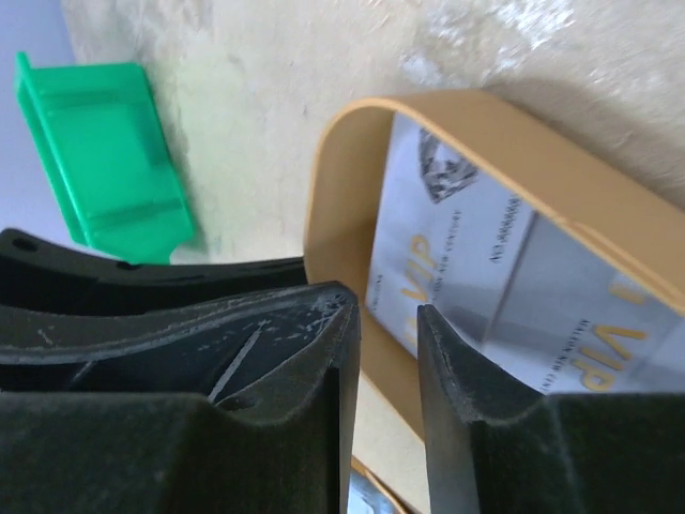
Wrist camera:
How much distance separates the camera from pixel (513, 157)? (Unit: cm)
10.4
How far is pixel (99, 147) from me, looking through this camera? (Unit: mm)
372
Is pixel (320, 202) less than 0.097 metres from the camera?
nope
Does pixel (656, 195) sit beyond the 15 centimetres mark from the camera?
nope
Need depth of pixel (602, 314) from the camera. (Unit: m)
0.106
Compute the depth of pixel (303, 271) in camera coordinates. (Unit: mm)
183
